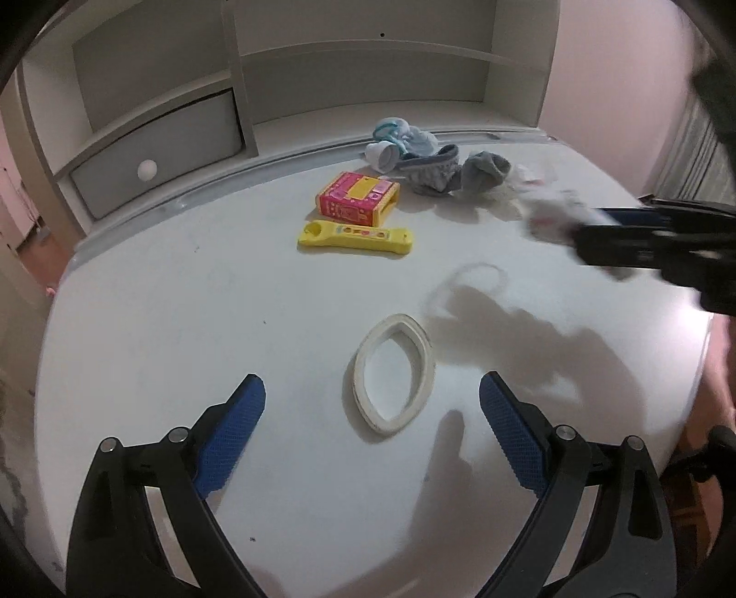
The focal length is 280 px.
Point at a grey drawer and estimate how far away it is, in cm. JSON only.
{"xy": [152, 157], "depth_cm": 22.1}
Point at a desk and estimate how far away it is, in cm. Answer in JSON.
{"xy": [184, 322], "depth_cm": 15.3}
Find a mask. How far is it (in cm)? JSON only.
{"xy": [548, 216], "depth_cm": 10.8}
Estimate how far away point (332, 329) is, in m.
0.153
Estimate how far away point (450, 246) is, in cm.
19.2
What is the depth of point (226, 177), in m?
0.255
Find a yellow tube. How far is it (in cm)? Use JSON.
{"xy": [354, 237], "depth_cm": 18.1}
